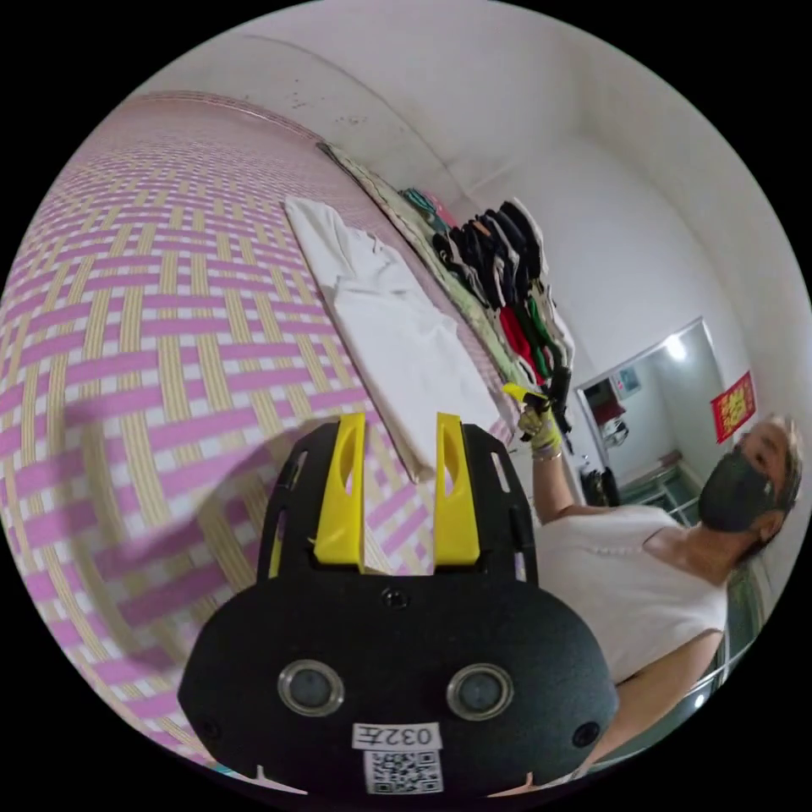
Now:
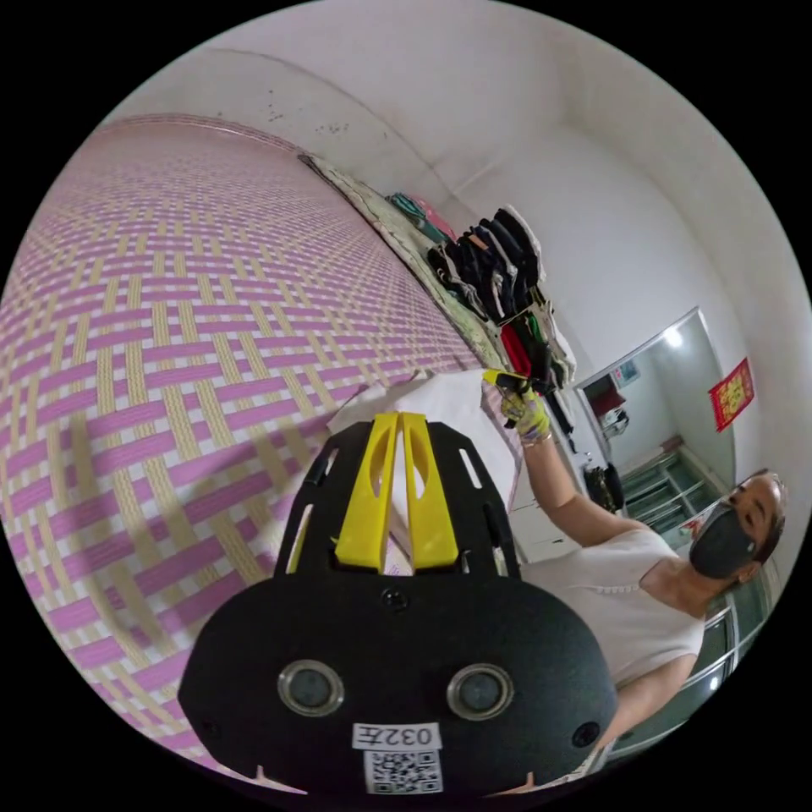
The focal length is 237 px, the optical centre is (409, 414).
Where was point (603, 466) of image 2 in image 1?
[600, 470]
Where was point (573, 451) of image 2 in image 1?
[570, 452]
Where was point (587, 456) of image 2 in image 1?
[584, 459]
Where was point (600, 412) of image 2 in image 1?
[600, 421]
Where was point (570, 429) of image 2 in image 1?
[568, 429]
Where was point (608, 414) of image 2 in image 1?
[608, 424]
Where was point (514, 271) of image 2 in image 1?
[516, 257]
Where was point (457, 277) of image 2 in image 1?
[459, 259]
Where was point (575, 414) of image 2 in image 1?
[574, 416]
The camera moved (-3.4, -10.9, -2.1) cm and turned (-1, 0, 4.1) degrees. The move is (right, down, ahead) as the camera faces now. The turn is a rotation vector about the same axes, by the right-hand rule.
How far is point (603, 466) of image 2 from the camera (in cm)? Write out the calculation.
Match in image 1: (600, 470)
Lens distortion: too large to triangulate
Depth ≈ 153.5 cm
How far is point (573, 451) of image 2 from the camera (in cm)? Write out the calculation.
Match in image 1: (570, 452)
Lens distortion: too large to triangulate
Depth ≈ 150.9 cm
